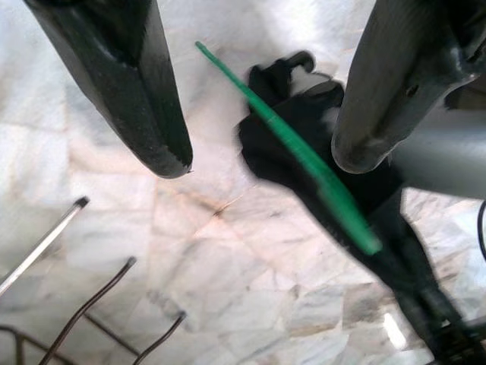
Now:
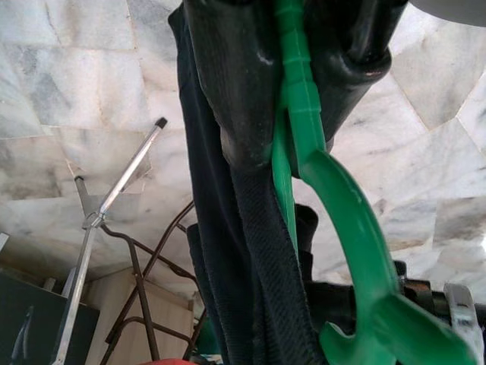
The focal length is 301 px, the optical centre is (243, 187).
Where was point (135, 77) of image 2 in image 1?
[60, 156]
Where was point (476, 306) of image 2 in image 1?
out of view
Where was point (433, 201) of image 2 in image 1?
[339, 286]
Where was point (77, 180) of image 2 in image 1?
out of view
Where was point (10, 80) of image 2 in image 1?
out of view
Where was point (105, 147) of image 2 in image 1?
[8, 222]
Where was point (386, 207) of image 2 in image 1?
[301, 292]
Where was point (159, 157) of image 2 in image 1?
[73, 237]
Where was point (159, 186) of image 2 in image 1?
[68, 268]
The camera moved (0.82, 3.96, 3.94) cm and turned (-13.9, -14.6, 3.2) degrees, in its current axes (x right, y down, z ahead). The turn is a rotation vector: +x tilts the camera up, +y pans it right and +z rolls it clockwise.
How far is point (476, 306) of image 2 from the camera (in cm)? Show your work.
In image 1: out of view, so can't triangulate
Depth ≈ 17.5 cm
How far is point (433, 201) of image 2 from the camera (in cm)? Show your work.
In image 1: (339, 286)
Lens distortion: small
Without the rotation = (339, 286) rotated by (13.9, 14.6, -3.2) degrees = (430, 208)
Shift in y = 208 − 201 = 7 px, too small to triangulate
Depth ≈ 131.0 cm
